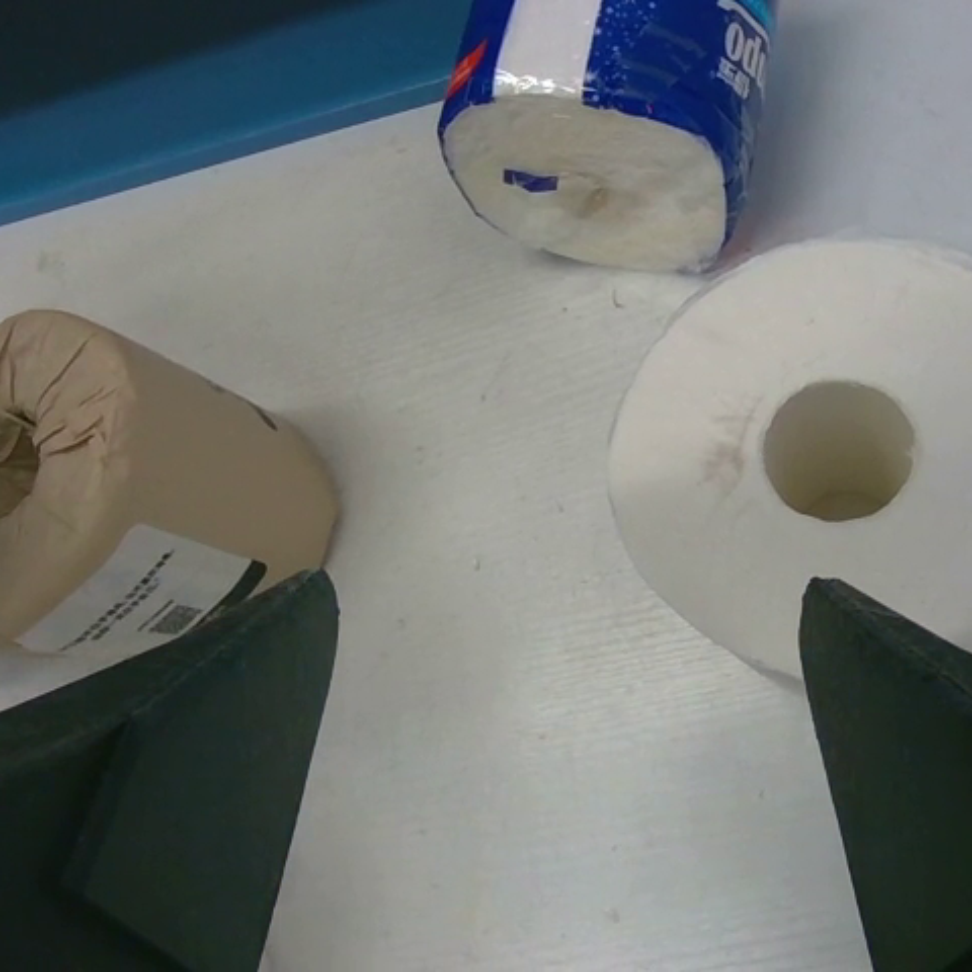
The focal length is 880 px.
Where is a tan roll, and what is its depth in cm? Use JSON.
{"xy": [144, 505], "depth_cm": 26.5}
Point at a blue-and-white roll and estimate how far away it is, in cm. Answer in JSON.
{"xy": [604, 96], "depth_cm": 25.5}
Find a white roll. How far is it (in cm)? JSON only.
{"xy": [859, 426], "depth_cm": 22.9}
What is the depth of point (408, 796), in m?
0.323
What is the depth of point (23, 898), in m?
0.066
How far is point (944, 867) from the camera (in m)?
0.092
